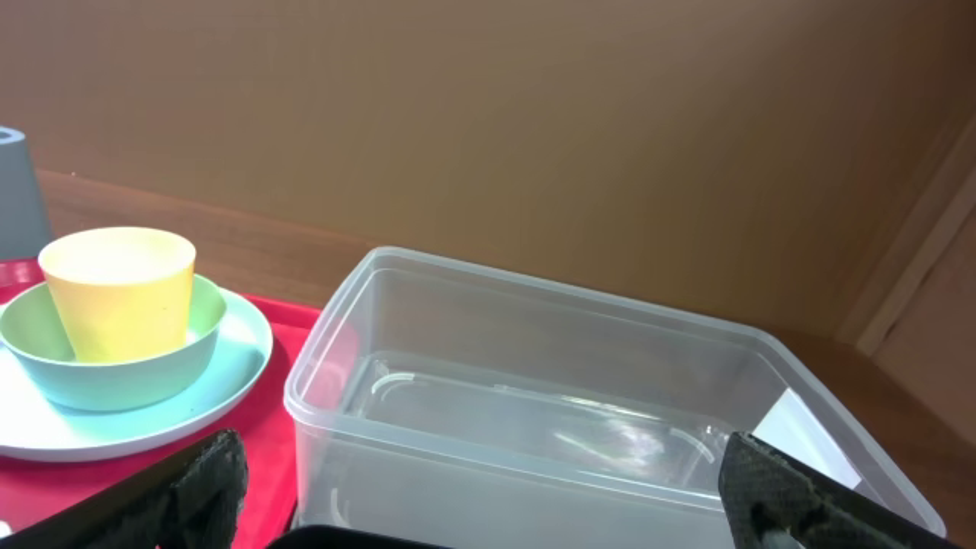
Input: Along the gripper's forward direction, how far do the fingertips have left to the yellow cup? In millimeters, please. Format: JSON
Output: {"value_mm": 196}
Input: how far the light blue plate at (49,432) from gripper fingers
In millimeters, please. Format: JSON
Output: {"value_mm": 305}
Input: What side-to-side motion aligns the claw with the yellow cup? In millimeters, please. Format: JSON Use signs: + is right.
Output: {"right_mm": -222}
